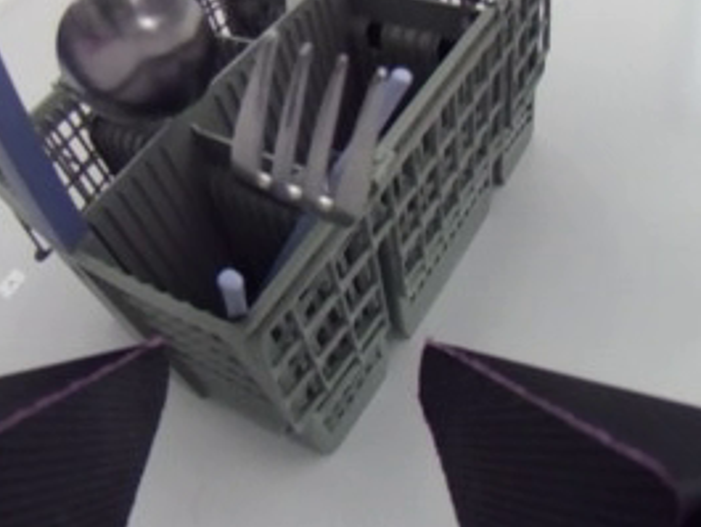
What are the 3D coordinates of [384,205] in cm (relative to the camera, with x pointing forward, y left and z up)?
(18.6, -1.1, 1.8)

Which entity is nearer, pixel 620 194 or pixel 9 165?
pixel 9 165

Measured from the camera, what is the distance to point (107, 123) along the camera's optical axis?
0.731 feet

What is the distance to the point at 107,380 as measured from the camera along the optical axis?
7.7 cm

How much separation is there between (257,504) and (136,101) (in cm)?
16.6

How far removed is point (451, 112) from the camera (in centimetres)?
19.8

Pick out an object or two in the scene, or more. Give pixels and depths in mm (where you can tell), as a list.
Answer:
- fork (294, 123)
- large spoon bowl (130, 30): 139 mm

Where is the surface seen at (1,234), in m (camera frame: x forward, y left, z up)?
(0.352, 0.232, 0.016)

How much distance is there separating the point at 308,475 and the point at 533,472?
0.182m

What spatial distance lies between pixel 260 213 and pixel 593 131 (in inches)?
8.16

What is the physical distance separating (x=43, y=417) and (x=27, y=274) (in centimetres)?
31.1

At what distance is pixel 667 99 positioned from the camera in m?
0.321

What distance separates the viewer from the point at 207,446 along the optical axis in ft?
0.821

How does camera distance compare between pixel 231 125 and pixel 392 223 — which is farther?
pixel 231 125

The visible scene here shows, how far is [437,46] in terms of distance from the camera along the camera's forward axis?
0.774 feet

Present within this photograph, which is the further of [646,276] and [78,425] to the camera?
[646,276]

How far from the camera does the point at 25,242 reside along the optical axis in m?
0.342

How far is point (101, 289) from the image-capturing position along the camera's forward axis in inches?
6.89
